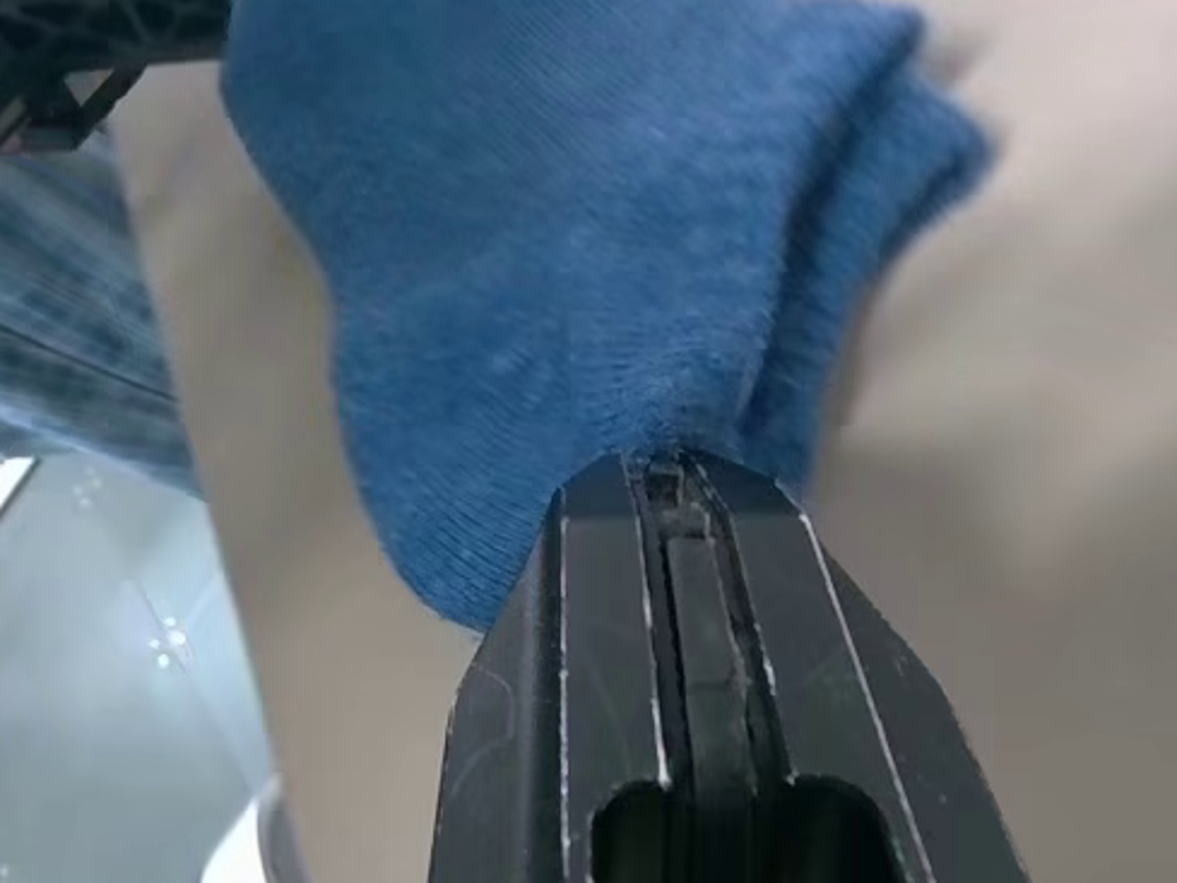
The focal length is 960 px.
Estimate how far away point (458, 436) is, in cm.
11.5
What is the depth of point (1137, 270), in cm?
10.4
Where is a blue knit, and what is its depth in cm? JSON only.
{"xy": [571, 244], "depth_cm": 12.2}
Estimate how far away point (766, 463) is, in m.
0.109
